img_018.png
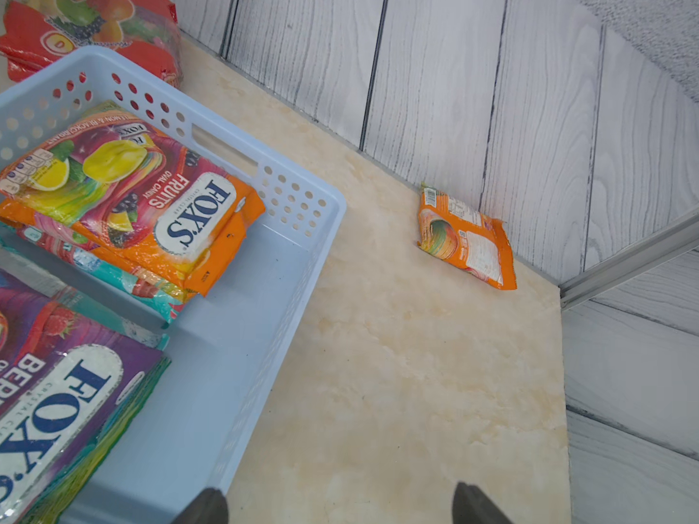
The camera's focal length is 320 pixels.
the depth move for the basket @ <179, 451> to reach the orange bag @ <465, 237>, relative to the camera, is farther
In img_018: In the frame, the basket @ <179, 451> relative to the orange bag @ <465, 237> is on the left.
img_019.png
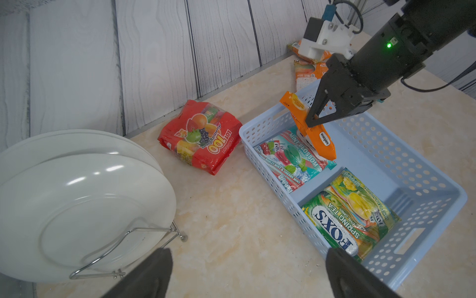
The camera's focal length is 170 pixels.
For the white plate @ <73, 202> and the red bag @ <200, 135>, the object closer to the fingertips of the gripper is the white plate.
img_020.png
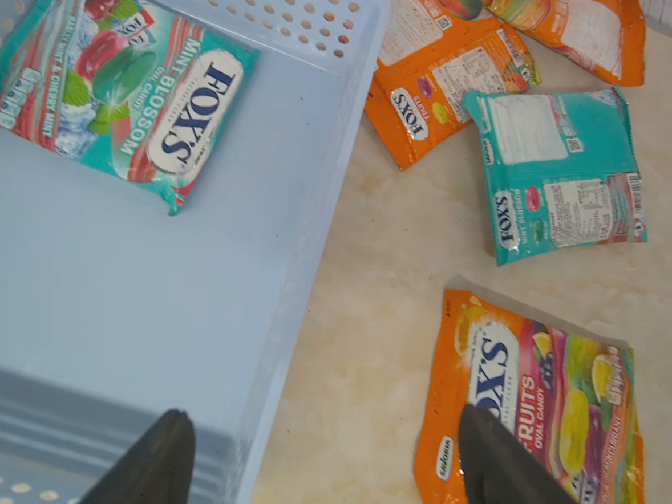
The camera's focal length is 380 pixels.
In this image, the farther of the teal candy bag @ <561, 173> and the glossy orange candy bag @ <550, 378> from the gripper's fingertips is the teal candy bag.
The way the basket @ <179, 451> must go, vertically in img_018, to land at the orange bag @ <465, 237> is up.
